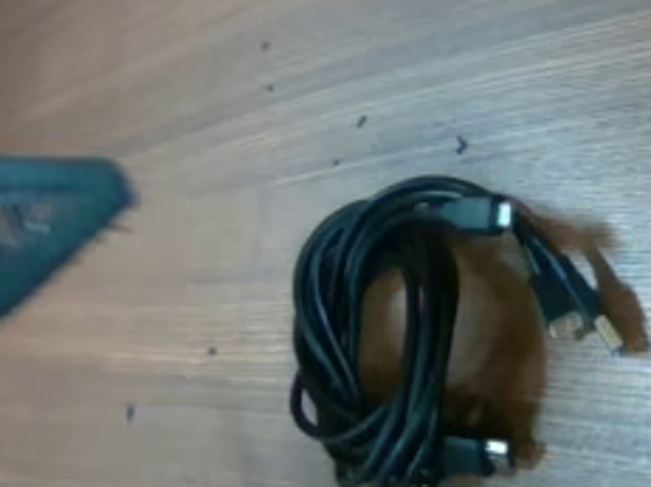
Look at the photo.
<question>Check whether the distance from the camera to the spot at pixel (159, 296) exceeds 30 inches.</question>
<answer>No.</answer>
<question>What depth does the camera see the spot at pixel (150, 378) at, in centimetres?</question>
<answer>That's 55.0 centimetres.</answer>
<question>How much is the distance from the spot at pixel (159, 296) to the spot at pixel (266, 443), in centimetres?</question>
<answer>It's about 13.8 centimetres.</answer>
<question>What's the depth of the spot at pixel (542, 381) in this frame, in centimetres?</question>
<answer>The camera is 33.9 centimetres from the spot at pixel (542, 381).</answer>
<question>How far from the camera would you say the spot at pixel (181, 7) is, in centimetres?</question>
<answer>That's 61.6 centimetres.</answer>
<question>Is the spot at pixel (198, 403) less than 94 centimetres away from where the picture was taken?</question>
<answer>Yes.</answer>
